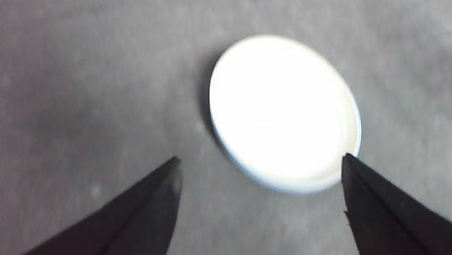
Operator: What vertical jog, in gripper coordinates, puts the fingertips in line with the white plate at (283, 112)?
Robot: 141 mm down
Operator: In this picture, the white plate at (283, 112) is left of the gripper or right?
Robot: Right!
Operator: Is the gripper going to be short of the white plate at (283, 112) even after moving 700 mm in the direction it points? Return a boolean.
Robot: False
